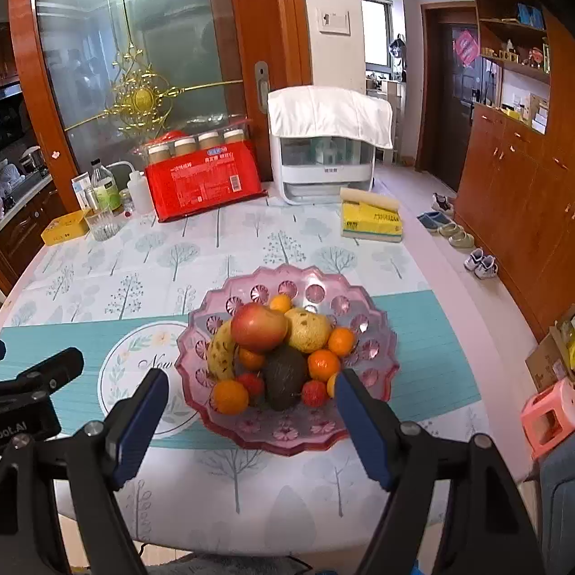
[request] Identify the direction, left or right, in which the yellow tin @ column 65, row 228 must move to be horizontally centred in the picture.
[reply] Right.
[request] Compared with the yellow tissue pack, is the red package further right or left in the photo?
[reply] Left.
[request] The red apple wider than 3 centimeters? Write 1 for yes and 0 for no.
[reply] 1
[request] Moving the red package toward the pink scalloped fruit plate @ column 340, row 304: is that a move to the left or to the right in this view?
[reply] Right.
